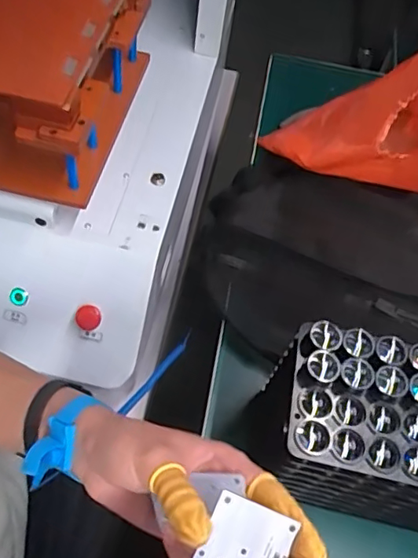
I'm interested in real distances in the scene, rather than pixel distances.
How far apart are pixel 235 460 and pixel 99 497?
9.7cm

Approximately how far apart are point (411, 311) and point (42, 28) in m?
0.461

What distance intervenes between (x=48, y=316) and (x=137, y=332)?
0.360 ft

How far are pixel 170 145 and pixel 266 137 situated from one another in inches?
4.90

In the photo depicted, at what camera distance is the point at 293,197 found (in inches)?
23.19

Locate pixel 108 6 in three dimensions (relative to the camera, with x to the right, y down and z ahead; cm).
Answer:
(-10.6, -28.7, 56.5)

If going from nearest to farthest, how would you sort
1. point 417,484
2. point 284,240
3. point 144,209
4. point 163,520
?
1. point 163,520
2. point 417,484
3. point 284,240
4. point 144,209

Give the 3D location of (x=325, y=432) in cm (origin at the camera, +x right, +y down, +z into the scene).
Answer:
(7.7, 10.3, 36.4)

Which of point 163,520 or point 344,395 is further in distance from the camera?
point 344,395

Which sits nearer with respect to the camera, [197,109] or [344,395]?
[344,395]

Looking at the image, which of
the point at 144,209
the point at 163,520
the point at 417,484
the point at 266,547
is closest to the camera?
the point at 266,547

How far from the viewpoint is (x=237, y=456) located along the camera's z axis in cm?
31.8

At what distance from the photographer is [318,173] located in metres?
0.606

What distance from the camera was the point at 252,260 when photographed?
582 millimetres

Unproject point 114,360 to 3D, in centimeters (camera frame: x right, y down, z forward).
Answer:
(-11.1, 9.6, 62.5)

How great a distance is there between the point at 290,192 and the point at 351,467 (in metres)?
0.321

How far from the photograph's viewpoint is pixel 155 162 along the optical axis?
0.681 m

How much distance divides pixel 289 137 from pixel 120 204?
0.212m

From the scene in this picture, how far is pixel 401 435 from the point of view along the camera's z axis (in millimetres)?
372

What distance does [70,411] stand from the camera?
35.4 cm

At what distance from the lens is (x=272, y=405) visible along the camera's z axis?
0.495 m

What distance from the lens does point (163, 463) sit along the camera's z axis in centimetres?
29.1

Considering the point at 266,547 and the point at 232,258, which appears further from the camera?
the point at 232,258
